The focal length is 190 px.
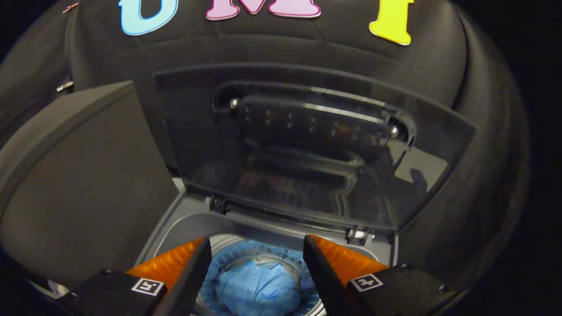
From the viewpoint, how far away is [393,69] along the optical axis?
480mm

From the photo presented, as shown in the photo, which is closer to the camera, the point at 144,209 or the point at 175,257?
the point at 175,257

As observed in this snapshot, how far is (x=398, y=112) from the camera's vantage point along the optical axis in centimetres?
13.2

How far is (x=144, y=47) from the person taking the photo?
0.47 m

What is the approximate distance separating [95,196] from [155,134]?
794 millimetres

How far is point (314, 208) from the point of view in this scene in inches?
9.85

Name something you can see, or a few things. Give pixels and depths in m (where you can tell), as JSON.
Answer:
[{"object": "crumpled light blue clothes", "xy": [255, 291]}, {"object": "small grey top-loading washing machine", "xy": [182, 223], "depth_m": 0.249}]

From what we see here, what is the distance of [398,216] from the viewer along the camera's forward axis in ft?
0.77

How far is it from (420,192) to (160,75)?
33.9cm

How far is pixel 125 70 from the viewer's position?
1.742 ft

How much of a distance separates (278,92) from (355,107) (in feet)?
0.21

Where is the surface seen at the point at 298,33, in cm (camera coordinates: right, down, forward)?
(6.5, -41.8, 44.7)

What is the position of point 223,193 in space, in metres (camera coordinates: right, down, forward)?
(-0.082, 0.059, 0.262)

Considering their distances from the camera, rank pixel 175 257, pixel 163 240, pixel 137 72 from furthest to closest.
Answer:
pixel 137 72 > pixel 163 240 > pixel 175 257

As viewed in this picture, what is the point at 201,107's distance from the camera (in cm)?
17.6

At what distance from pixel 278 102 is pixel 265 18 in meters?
0.50

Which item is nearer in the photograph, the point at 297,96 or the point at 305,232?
the point at 297,96

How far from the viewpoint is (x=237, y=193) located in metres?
0.26
